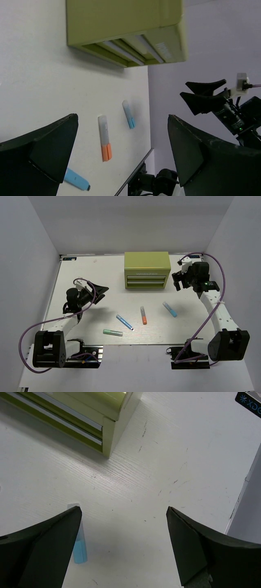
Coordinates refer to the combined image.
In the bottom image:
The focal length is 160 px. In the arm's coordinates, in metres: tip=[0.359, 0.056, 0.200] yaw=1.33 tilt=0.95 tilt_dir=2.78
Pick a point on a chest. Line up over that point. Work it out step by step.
Chest: pixel (73, 408)
Spot straight below the gripper: (112, 504)
Gap right in the picture ≈ -0.054 m
Gap up in the picture ≈ 0.112 m
Picture right, in the arm's axes = (cos(yaw), sin(yaw)) = (cos(1.33), sin(1.33)) = (0.238, 0.971)
Picture up, in the arm's axes = (-sin(yaw), cos(yaw)) = (-0.971, 0.238)
Move = gap right · picture right + gap up · picture up = -0.054 · (0.238, 0.971) + 0.112 · (-0.971, 0.238) = (-0.122, -0.026) m
Target = tip + move = (0.359, 0.056) + (-0.122, -0.026) = (0.237, 0.030) m
Length of the move = √((-0.122)² + (-0.026)²) = 0.125 m
Lined up before moving (within 0.02 m)? 0.125 ≥ 0.02, so no
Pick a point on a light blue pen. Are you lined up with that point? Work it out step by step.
Light blue pen: pixel (79, 545)
Spot straight below the gripper: (112, 504)
Gap right in the picture ≈ -0.061 m
Gap up in the picture ≈ -0.078 m
Picture right, in the arm's axes = (cos(yaw), sin(yaw)) = (cos(1.33), sin(1.33)) = (0.238, 0.971)
Picture up, in the arm's axes = (-sin(yaw), cos(yaw)) = (-0.971, 0.238)
Move = gap right · picture right + gap up · picture up = -0.061 · (0.238, 0.971) + (-0.078) · (-0.971, 0.238) = (0.061, -0.078) m
Target = tip + move = (0.359, 0.056) + (0.061, -0.078) = (0.420, -0.022) m
Length of the move = √(0.061² + (-0.078)²) = 0.099 m
Lined up (within 0.02 m)? 0.099 ≥ 0.02, so no
